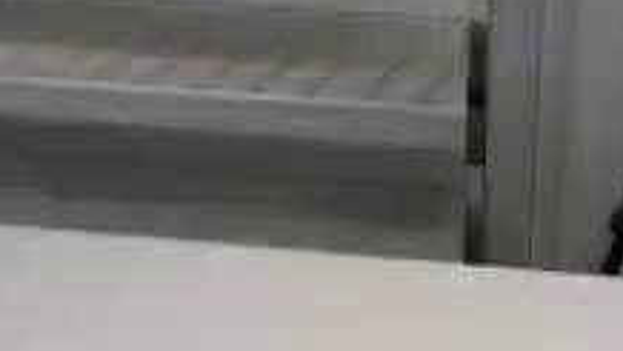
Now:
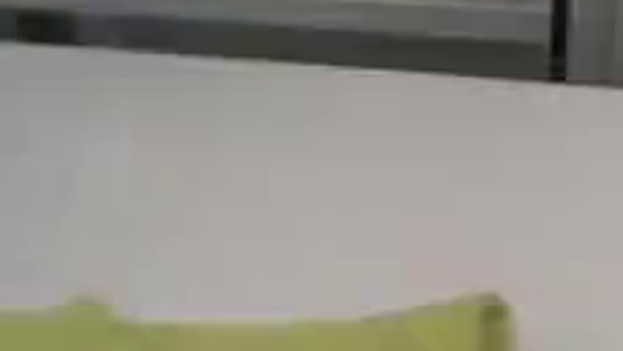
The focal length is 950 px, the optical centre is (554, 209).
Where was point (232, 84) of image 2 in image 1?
[14, 274]
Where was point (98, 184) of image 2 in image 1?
out of view
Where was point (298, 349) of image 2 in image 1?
out of view
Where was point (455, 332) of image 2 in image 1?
out of view
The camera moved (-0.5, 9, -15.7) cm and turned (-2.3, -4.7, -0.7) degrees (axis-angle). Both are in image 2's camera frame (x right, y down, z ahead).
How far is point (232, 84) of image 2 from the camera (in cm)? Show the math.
In image 1: (14, 274)
Lens distortion: small
Corrected for the turn = (14, 274) rotated by (2.3, 4.7, 0.7) degrees = (113, 228)
Disparity in y = 228 - 84 = 144 px
Pixels from centre = 228 - 209 = 19 px
Depth = (focal length × move down - pixels from centre × move ahead) / disparity = (950 × 9 - 19 × (-15.7)) / 144 = (8550 - (-298.3)) / 144 = 8848.3 / 144 = 61.4 cm
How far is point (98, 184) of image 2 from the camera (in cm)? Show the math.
In image 1: out of view, so can't triangulate
Depth ≈ 46.1 cm
